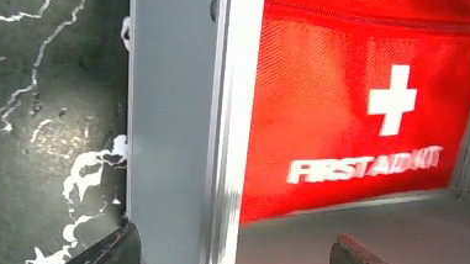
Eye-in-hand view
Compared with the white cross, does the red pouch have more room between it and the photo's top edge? no
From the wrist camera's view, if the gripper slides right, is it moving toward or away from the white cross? toward
